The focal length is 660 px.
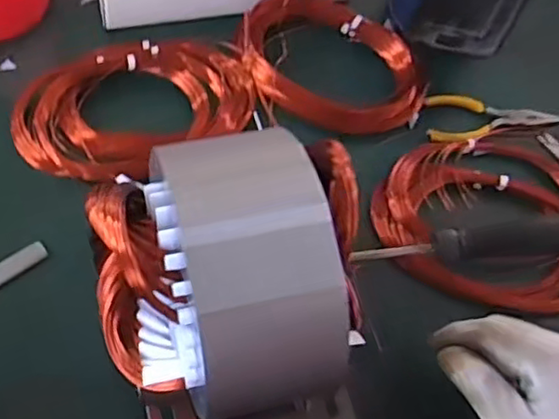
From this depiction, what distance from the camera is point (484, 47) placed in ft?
2.016

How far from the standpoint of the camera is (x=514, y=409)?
413 mm

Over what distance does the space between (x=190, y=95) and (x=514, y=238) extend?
0.289 metres

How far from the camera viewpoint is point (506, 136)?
611 mm

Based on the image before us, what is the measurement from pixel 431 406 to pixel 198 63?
36.6 centimetres

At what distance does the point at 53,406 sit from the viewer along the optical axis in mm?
473

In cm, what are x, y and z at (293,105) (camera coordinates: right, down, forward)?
(1.0, -9.3, 59.6)

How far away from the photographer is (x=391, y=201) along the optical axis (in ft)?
1.797

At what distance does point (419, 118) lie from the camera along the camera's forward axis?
0.609 metres

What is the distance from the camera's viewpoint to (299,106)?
1.960 ft

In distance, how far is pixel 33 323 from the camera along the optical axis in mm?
479

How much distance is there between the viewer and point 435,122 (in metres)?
0.625

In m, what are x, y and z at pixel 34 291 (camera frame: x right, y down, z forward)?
(-0.188, 0.063, 0.482)

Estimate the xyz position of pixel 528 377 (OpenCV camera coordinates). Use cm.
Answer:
(14.6, 10.1, 41.2)

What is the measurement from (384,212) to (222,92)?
169 mm

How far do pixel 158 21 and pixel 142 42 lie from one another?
0.099 ft
